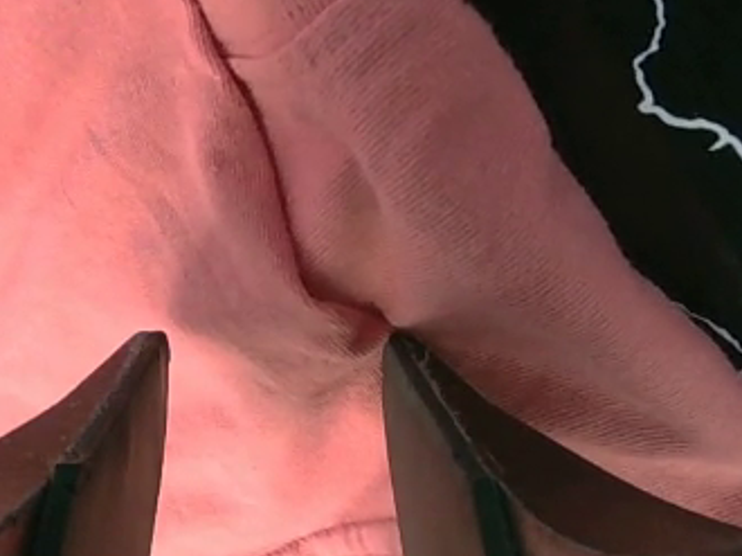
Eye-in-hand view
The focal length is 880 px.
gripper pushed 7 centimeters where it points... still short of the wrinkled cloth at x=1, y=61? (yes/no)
no
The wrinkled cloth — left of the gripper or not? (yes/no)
yes
